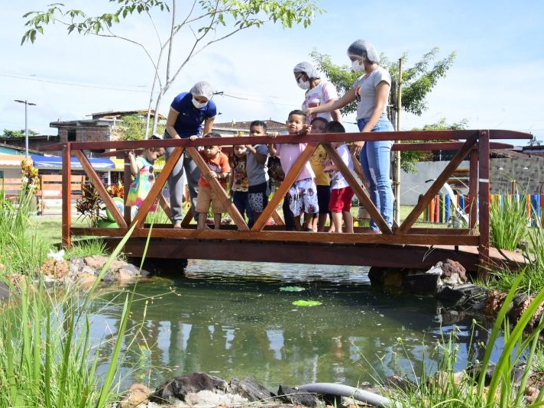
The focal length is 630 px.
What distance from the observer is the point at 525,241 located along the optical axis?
18.7 ft

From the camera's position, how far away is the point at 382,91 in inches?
227

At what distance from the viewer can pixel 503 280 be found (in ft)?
16.0

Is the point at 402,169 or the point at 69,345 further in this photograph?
the point at 402,169

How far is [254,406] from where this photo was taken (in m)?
2.54

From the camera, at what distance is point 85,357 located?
7.03 feet

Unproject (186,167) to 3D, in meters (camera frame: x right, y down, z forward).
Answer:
(-0.97, -0.41, 7.17)

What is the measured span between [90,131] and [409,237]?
48.5 metres

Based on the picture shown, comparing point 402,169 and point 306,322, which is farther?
point 402,169

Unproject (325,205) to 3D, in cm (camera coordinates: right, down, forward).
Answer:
(57, 1, 664)

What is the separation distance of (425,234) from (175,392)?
360 cm

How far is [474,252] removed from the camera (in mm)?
5888

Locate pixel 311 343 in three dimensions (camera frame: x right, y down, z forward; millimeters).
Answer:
(255, 904, 4093)

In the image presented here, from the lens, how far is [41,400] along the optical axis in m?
2.05

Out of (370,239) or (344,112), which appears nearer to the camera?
(370,239)

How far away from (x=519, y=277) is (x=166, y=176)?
210 inches

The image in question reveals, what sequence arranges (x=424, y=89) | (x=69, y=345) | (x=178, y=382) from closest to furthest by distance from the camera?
(x=69, y=345), (x=178, y=382), (x=424, y=89)

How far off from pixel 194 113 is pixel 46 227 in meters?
5.83

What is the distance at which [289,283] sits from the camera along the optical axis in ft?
22.3

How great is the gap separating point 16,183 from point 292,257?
50.6 ft

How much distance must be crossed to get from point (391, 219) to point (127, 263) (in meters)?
2.97

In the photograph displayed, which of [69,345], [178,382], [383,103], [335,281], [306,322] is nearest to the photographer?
[69,345]

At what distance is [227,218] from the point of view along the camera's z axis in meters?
10.7
